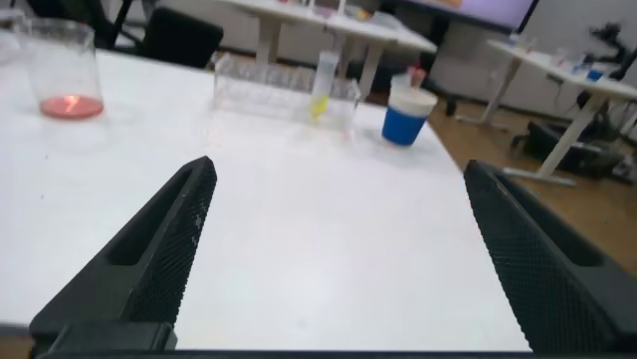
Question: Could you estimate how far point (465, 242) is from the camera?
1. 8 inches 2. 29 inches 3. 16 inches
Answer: 3

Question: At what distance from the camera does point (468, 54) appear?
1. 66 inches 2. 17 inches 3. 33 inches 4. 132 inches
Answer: 4

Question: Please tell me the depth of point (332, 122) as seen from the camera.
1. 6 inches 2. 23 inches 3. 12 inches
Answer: 2

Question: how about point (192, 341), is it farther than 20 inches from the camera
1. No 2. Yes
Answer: 1

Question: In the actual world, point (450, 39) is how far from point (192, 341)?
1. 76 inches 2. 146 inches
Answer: 2

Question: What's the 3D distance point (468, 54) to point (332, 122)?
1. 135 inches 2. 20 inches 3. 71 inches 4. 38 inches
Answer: 1

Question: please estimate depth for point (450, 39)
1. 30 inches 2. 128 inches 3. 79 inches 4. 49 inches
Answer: 2

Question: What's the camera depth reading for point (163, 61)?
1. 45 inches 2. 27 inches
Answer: 1

